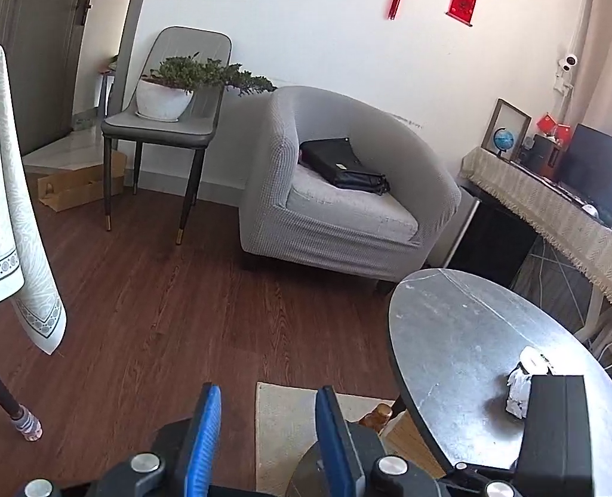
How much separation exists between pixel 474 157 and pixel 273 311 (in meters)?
1.352

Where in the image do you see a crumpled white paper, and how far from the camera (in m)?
[523,386], 0.297 m

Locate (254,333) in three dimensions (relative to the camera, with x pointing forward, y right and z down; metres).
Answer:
(1.056, -0.151, 0.249)

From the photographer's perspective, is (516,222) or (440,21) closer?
(440,21)

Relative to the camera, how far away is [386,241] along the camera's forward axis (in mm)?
1257

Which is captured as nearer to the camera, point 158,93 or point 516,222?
point 158,93

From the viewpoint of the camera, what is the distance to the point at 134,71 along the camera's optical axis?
4.701 ft

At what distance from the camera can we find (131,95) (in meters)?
1.487

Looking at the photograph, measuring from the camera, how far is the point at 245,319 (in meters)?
1.098

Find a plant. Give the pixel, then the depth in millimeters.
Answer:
(169, 104), 1217 millimeters

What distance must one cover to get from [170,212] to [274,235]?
62.1 centimetres

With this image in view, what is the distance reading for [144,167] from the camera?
165.6 cm

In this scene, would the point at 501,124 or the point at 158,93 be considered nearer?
the point at 158,93

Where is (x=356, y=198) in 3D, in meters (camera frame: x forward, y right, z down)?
(1.263, 0.175, -0.176)

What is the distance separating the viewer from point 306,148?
1476mm

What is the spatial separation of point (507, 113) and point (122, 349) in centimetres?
202.5

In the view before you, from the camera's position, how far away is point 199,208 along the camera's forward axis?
5.497 ft

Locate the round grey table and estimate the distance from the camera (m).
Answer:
(460, 336), 0.395 m

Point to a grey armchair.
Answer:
[341, 204]

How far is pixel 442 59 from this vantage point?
1539 mm

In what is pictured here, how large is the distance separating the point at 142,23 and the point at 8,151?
1.442 metres
